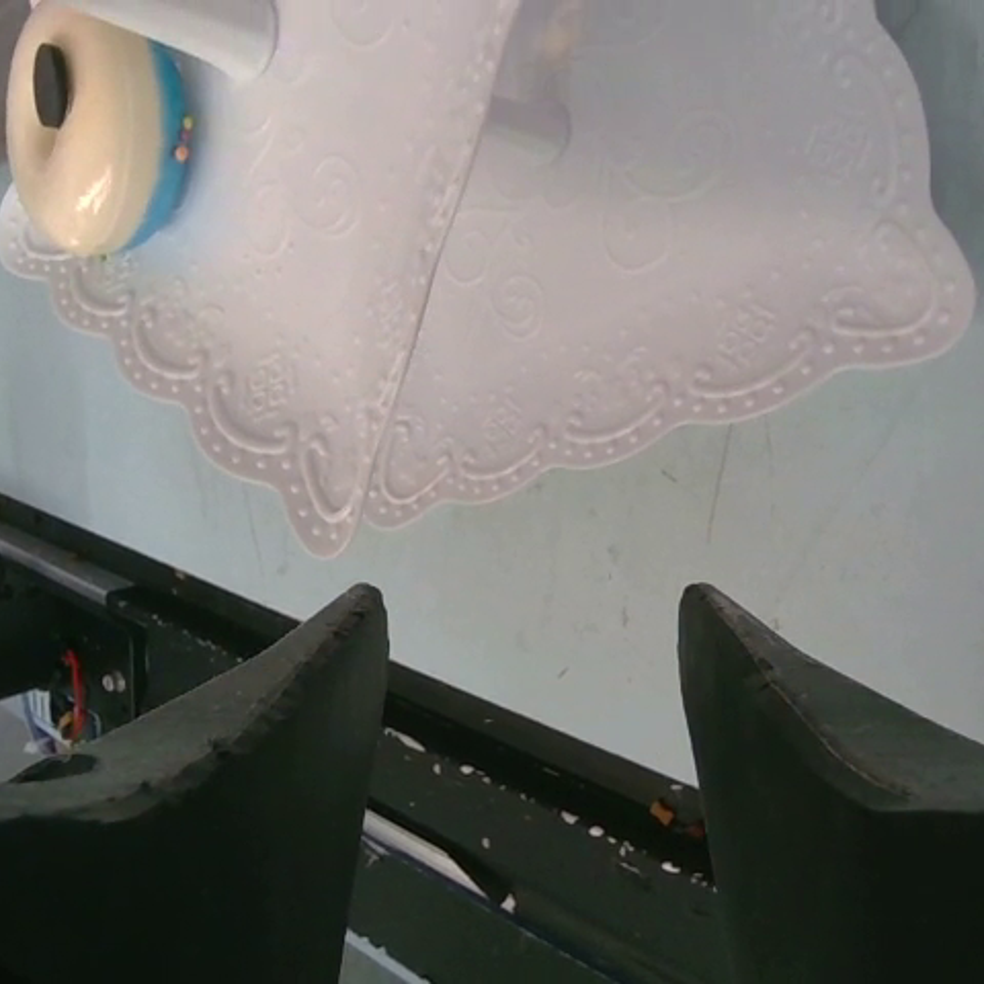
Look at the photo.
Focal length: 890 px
Q1. Lateral shift needed to align the end effector with the white donut @ (99,169)? Answer in centimetres. Reply in plain English.
A1. Looks like 11.0 centimeters left.

Q2. What distance separates the white donut @ (99,169) from the camera? Answer in centimetres. Reply in plain English.
A2. The depth is 22.4 centimeters.

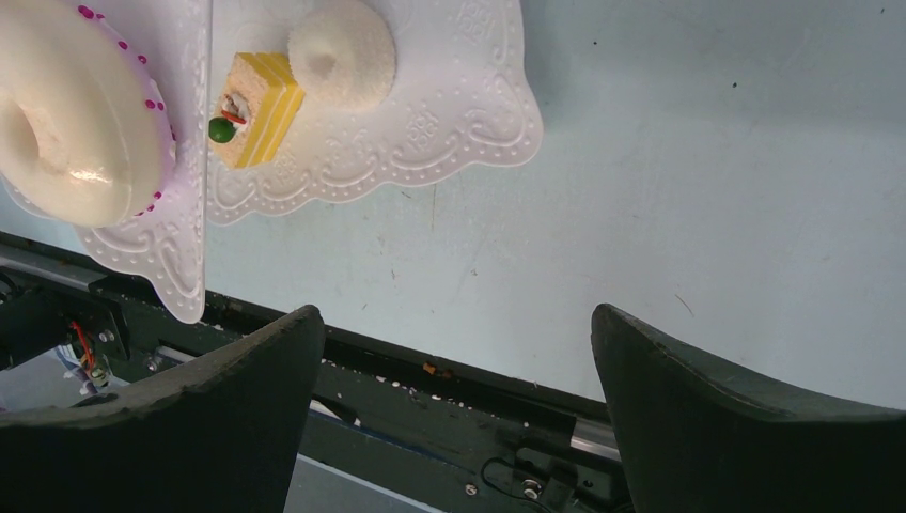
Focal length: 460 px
Q3. Lateral shift needed to align the end effector with the donut @ (86,133)? Answer in centimetres. Reply in plain English.
A3. Looks like 10.1 centimeters left.

Q4. What distance separates the yellow cake @ (262,95) from the camera? Answer in centimetres. Reply in plain English.
A4. The depth is 24.9 centimeters.

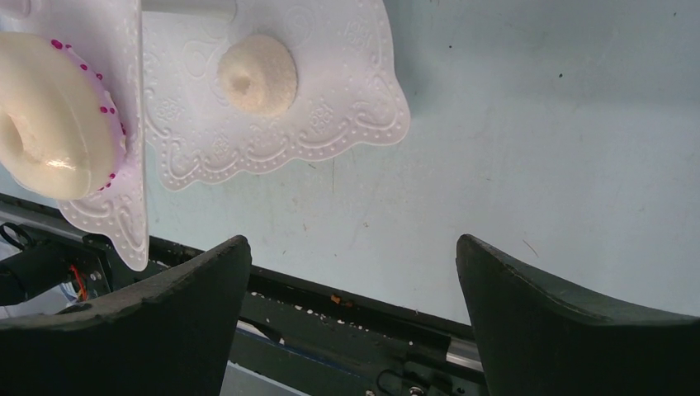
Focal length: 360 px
Q5. Lateral shift needed to align the end effector with the small white round cake @ (256,63)? Answer in centimetres. Reply in plain English.
A5. Looks like 6.4 centimeters left.

Q6. What distance separates the donut @ (62,129) from the camera? Answer in centimetres. Reply in plain English.
A6. The depth is 13.0 centimeters.

